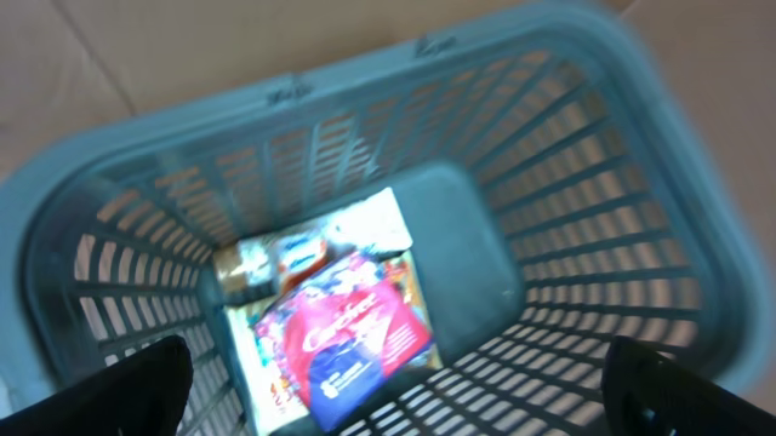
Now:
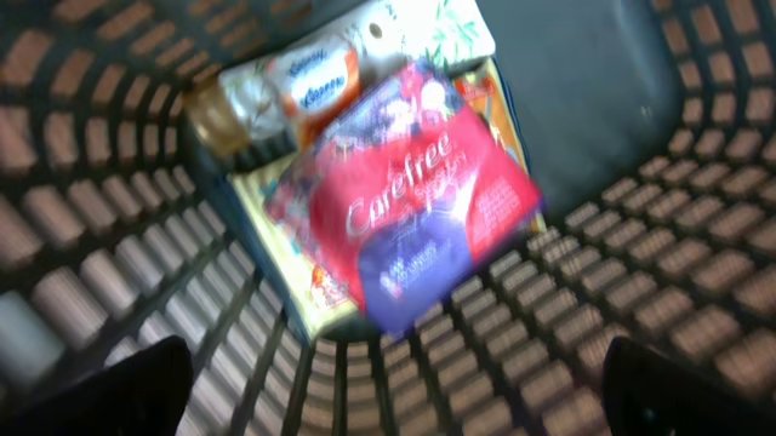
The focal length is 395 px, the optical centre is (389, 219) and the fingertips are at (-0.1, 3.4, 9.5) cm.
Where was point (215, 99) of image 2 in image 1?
[233, 256]
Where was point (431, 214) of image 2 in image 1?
[359, 342]
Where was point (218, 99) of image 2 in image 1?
[236, 257]
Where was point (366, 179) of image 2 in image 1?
[322, 315]
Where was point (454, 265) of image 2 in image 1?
[372, 380]
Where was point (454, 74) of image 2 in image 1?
[383, 258]
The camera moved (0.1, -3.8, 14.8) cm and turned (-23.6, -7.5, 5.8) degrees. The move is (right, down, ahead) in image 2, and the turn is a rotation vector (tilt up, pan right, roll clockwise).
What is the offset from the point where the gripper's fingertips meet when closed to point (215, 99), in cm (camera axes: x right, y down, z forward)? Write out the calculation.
Same point in image 1: (233, 256)
Lens distortion: small
With the camera's turn undone = (233, 256) rotated by (23.6, 7.5, -5.8) degrees = (282, 104)
Shift in x = 282 - 215 = 67 px
Pixels from centre = 282 - 389 = -107 px
Depth = (focal length * move right - pixels from centre * move ahead) / shift = (395 * 0.1 - (-107) * 14.8) / 67 = (39.5 - (-1583.6)) / 67 = 1623.1 / 67 = 24.2 cm
Right of the camera = (x - centre x) * depth / focal length = (215 - 389) * 24.2 / 395 = -10.7 cm
Down from the camera = (y - centre y) * depth / focal length = (99 - 219) * 24.2 / 395 = -7.4 cm
Offset = (right, down, depth) - fingertips = (-10.7, -7.4, 24.2) - (-0.1, 3.4, 9.5) = (-10.6, -10.8, 14.7) cm
Is that point where the fingertips would close? no
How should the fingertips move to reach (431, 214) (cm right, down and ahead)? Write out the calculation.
Same point in image 1: (359, 342)
Lens distortion: small
With the camera's turn undone = (359, 342) rotated by (23.6, 7.5, -5.8) degrees = (416, 175)
Shift in y = 175 - 214 = -39 px
Pixels from centre = 175 - 219 = -44 px
Depth = (focal length * move down - pixels from centre * move ahead) / shift = (395 * (-3.8) - (-44) * 14.8) / (-39) = (-1501 - (-651.2)) / (-39) = -849.8 / (-39) = 21.8 cm
Right of the camera = (x - centre x) * depth / focal length = (431 - 389) * 21.8 / 395 = 2.3 cm
Down from the camera = (y - centre y) * depth / focal length = (214 - 219) * 21.8 / 395 = -0.3 cm
Offset = (right, down, depth) - fingertips = (2.3, -0.3, 21.8) - (-0.1, 3.4, 9.5) = (2.4, -3.7, 12.3) cm
Is that point where the fingertips would close? no
